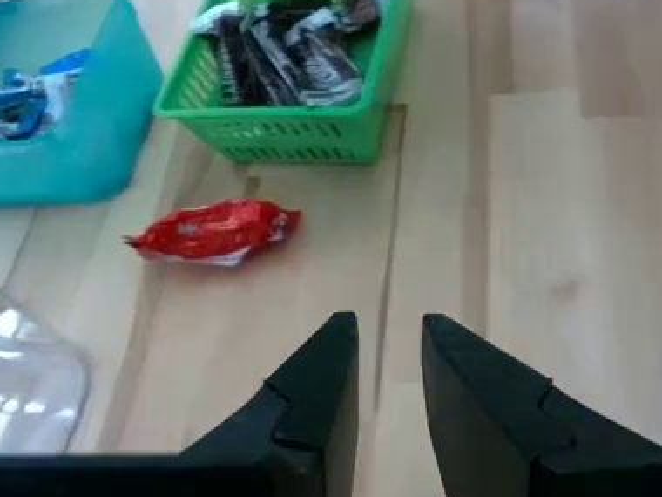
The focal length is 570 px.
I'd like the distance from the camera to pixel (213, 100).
Estimated at 31.2cm.
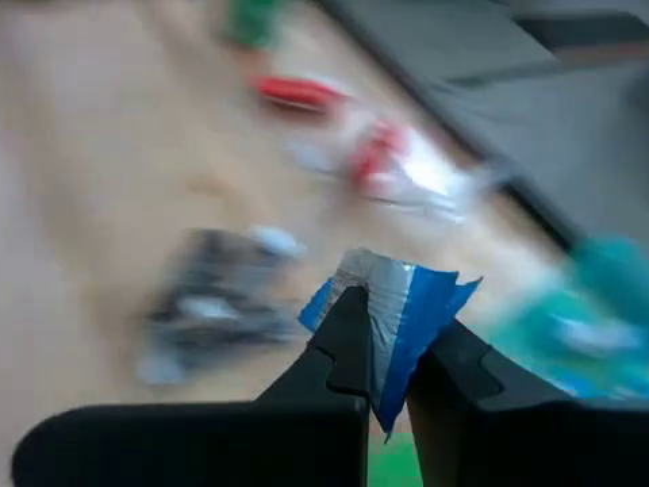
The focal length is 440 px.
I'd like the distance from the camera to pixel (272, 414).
Estimated at 3.6cm.
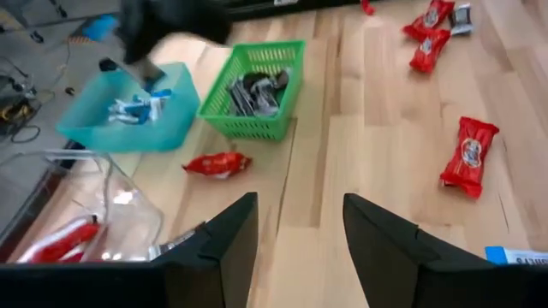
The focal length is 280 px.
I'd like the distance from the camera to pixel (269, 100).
Estimated at 33.8cm.
